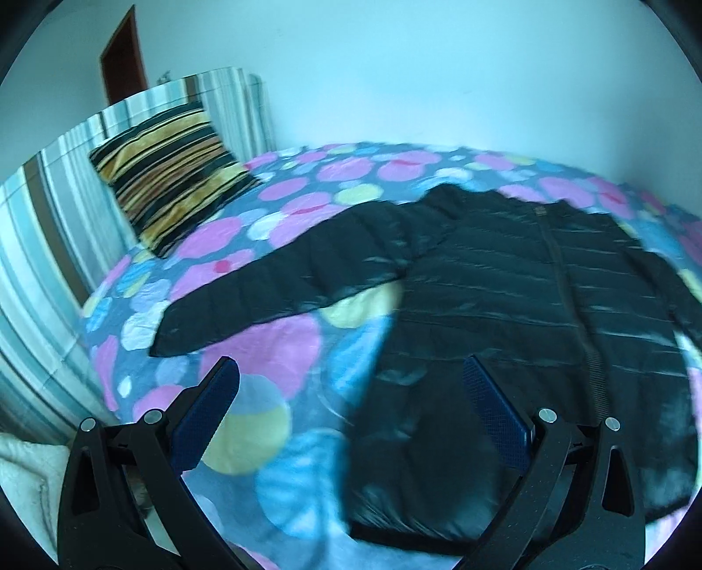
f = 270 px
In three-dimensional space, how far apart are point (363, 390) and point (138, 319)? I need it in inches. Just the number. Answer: 14.9
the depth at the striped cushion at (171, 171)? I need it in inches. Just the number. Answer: 21.9
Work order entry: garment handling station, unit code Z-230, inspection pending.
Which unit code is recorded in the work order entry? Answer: Z-230
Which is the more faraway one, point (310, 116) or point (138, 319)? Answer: point (310, 116)
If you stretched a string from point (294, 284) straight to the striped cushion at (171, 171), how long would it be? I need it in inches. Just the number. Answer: 21.3
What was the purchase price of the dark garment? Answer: The photo cannot show its price.
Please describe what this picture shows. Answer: A dark zip-up jacket lies spread out on a bed with a colourful spotted cover, with a striped cushion at the left and two gripper jaws in the foreground.
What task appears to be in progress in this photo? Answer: Possibly folding or handling a jacket.
